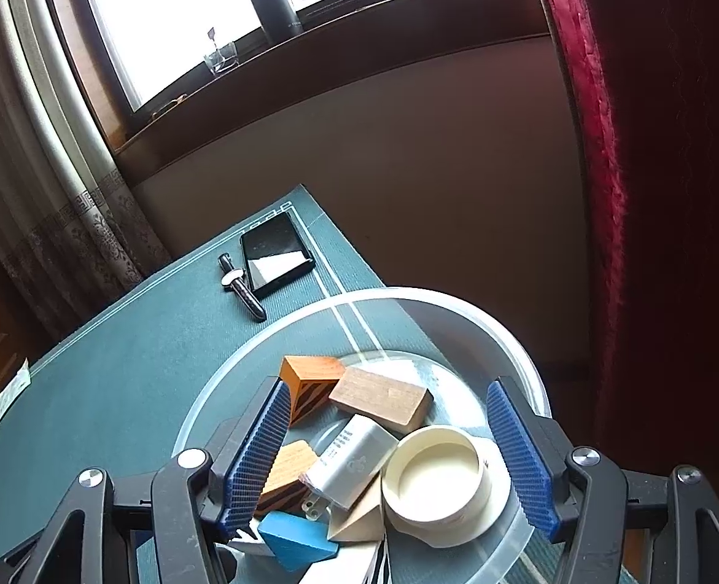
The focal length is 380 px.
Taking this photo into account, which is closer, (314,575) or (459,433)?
(314,575)

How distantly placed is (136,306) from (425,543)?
20.43 inches

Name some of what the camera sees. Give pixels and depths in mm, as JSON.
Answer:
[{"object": "blue block", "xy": [294, 533], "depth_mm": 152}, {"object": "wristwatch", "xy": [241, 284], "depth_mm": 382}, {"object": "black phone", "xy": [275, 254], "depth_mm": 424}, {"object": "white charger plug", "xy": [349, 465], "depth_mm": 161}, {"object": "plain wood block", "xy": [380, 397], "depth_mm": 217}, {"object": "cream round lid", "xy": [432, 484], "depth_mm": 167}]

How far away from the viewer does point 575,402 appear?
0.81m

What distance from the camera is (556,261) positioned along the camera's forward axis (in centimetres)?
67.0

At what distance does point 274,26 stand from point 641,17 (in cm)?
59.1

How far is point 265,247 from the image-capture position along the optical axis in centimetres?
44.6

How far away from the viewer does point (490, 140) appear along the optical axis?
56.0 cm

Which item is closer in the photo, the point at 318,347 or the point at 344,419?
the point at 344,419

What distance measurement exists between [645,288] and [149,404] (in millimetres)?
540

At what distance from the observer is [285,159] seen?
69.5 cm

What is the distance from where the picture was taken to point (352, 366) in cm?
24.5

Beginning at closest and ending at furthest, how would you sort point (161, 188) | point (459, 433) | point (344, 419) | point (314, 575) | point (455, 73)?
point (314, 575)
point (459, 433)
point (344, 419)
point (455, 73)
point (161, 188)

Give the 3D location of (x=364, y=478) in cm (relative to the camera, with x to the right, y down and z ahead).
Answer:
(0.1, 8.7, 16.2)

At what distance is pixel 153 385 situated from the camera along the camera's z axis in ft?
1.12

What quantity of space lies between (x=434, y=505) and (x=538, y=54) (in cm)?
59.0

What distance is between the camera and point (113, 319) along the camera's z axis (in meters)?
0.51

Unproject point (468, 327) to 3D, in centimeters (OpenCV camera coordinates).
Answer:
(6.4, 2.1, 21.6)
